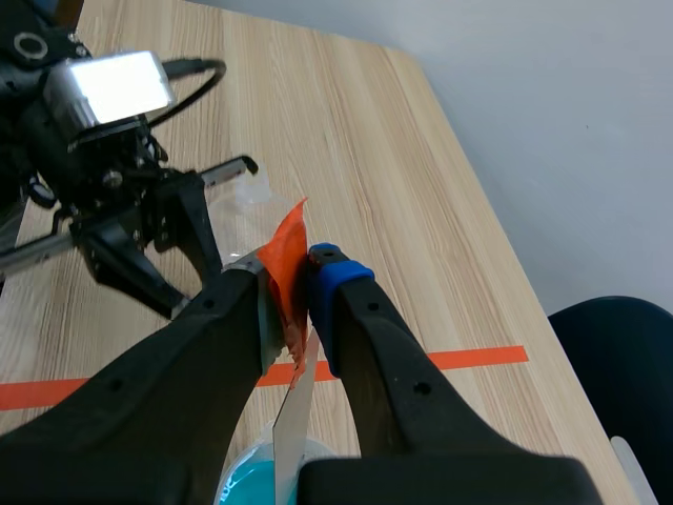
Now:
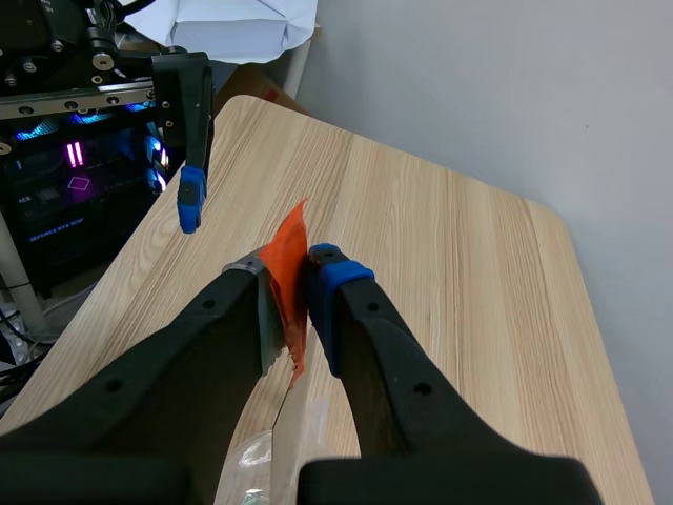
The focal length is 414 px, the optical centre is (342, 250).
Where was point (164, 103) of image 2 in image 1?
moved
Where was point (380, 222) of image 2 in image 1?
[266, 77]
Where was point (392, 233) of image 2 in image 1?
[279, 83]
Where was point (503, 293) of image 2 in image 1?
[377, 114]
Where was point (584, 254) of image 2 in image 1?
[436, 83]
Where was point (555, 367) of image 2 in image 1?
[425, 156]
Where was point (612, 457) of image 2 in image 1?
[470, 201]
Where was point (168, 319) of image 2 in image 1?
hidden
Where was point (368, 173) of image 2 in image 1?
[244, 40]
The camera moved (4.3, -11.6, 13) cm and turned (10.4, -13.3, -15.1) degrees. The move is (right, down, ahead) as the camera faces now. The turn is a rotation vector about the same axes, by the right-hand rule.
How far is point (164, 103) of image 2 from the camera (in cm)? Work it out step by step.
In image 1: it moved, so can't triangulate
Estimated depth ≈ 21.6 cm
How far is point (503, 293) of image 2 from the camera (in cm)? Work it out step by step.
In image 1: (377, 114)
Lens distortion: small
Without the rotation = (377, 114) rotated by (-10.4, 13.3, 15.1) degrees = (499, 214)
Shift in y = 214 - 293 = -79 px
Pixels from centre = 214 - 250 = -36 px
Depth = (focal length × move down - pixels from centre × move ahead) / shift = (414 × (-11.6) - (-36) × 13) / (-79) = (-4802.4 - (-468)) / (-79) = -4334.4 / (-79) = 54.9 cm
